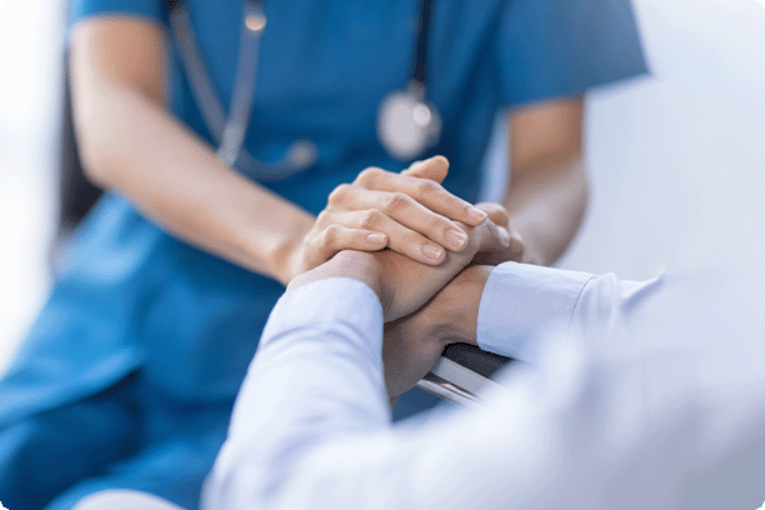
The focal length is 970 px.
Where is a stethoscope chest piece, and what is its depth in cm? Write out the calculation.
Position in the image: (408, 123)
Endpoints: (405, 160), (413, 80)
Size in the image = sqrt((413 - 405)**2 + (160 - 80)**2) = 80 px
Real size ~ 7.5 cm
Distance = focal length * real size / size in the image = 970 * 7.5 / 80 = 90.9 cm
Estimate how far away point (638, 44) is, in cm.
89.3
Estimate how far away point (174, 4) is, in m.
0.91
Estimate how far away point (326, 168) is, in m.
0.92
